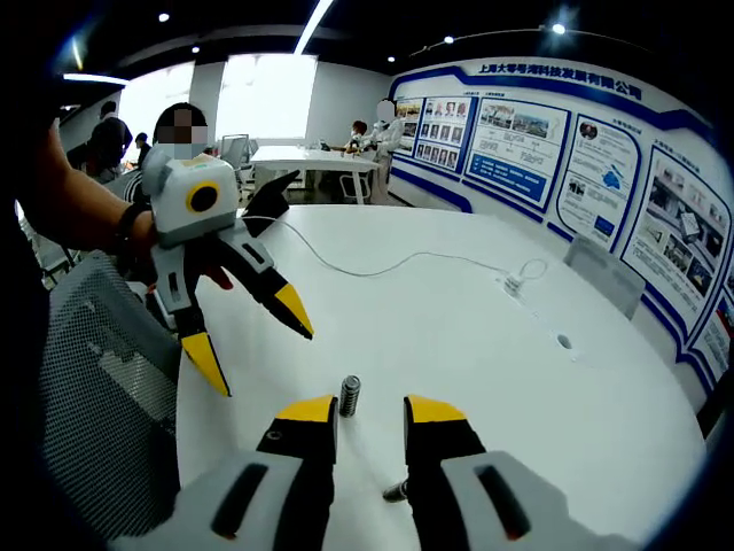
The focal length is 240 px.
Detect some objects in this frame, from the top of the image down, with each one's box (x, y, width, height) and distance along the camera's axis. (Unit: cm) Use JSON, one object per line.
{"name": "blue white display board", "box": [414, 96, 57, 75], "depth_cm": 271.1}
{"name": "blue white display board", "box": [466, 98, 104, 113], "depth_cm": 185.1}
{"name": "blue white display board", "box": [396, 98, 27, 58], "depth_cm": 333.4}
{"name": "gray mesh chair", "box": [220, 135, 29, 36], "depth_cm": 224.7}
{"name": "white table", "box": [250, 146, 128, 58], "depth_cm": 184.7}
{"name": "metal screw", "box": [339, 375, 22, 43], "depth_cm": 18.0}

